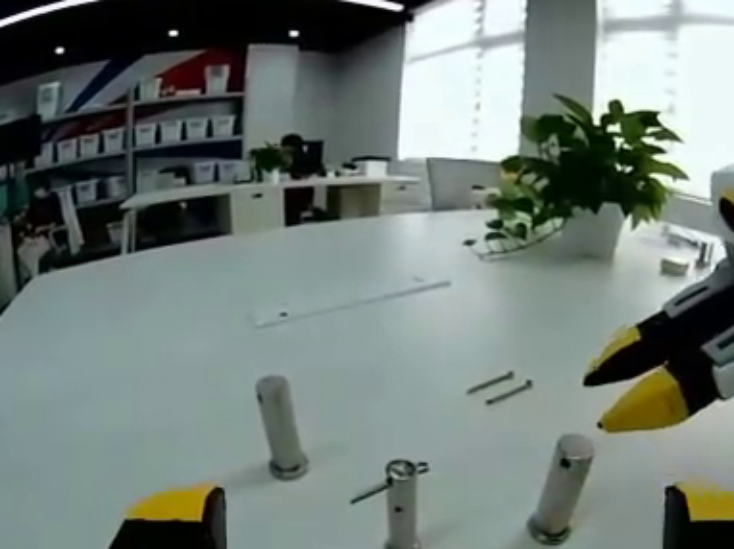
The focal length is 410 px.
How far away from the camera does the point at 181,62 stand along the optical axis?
15.295ft

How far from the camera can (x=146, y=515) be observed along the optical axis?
7.6 centimetres

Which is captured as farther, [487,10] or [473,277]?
[487,10]

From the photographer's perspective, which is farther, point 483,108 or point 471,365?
point 483,108

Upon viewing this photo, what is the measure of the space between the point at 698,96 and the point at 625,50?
62.0 cm

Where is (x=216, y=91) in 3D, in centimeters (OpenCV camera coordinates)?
(-209.2, -245.8, 482.0)

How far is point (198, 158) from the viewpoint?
492.1 cm

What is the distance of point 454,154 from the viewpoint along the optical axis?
3.802 m

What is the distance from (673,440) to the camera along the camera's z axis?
0.737 feet

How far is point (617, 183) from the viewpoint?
681 millimetres

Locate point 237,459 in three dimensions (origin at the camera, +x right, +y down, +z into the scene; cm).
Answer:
(-9.1, 12.0, 24.4)

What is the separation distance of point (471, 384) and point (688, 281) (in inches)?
25.24

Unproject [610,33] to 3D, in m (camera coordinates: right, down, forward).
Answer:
(1.559, -1.734, 2.077)

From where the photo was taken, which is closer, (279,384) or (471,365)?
(279,384)

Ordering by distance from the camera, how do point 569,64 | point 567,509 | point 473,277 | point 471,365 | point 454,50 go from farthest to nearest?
point 454,50
point 569,64
point 473,277
point 471,365
point 567,509

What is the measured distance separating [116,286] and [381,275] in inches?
18.55

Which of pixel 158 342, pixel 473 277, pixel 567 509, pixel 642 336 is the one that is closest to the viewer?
pixel 567 509

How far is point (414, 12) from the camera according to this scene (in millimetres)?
4106

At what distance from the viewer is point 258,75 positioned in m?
5.147

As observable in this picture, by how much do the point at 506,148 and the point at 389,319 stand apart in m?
3.159

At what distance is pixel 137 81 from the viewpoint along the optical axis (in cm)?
439.4

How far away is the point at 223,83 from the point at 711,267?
18.316 feet

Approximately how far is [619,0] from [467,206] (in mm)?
2032
